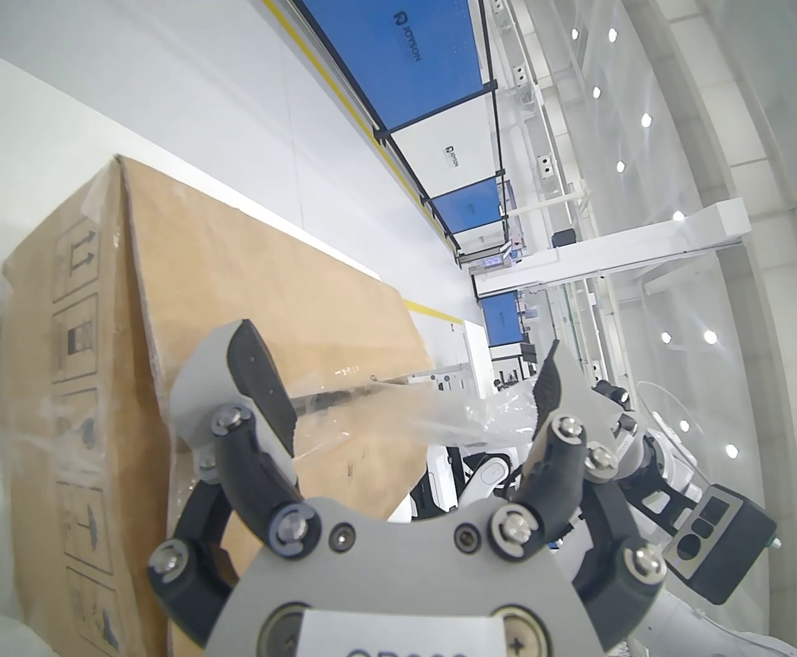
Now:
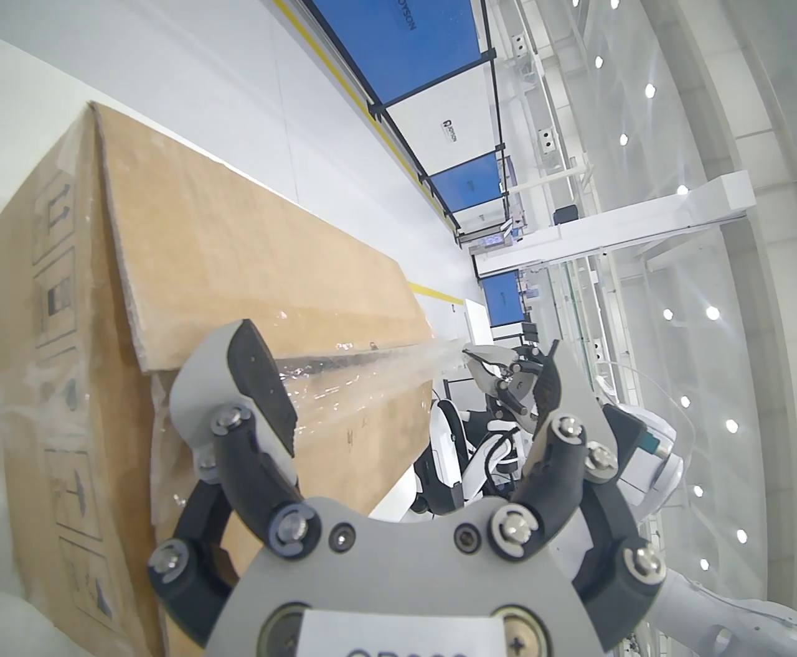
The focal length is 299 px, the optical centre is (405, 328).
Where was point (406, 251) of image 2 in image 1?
[406, 270]
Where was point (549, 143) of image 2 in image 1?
[548, 169]
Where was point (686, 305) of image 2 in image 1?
[684, 328]
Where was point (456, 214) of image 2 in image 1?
[456, 235]
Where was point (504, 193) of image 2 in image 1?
[504, 216]
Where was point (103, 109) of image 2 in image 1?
[129, 162]
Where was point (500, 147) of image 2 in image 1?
[500, 172]
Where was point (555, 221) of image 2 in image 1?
[554, 244]
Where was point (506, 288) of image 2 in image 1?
[505, 309]
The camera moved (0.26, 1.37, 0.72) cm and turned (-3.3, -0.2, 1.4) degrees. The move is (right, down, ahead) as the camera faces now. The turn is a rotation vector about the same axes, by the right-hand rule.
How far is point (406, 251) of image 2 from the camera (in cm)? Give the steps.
In image 1: (406, 270)
Lens distortion: small
Without the rotation = (406, 270) rotated by (3.3, 0.2, -1.4) degrees = (405, 252)
Disparity in x = 405 - 406 = -1 px, too small to triangulate
Estimated depth: about 306.8 cm
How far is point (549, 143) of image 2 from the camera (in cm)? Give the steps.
In image 1: (548, 169)
Lens distortion: small
Without the rotation = (548, 169) rotated by (3.3, 0.2, -1.4) degrees = (550, 142)
Disparity in x = 550 - 549 = 1 px, too small to triangulate
Estimated depth: about 650.7 cm
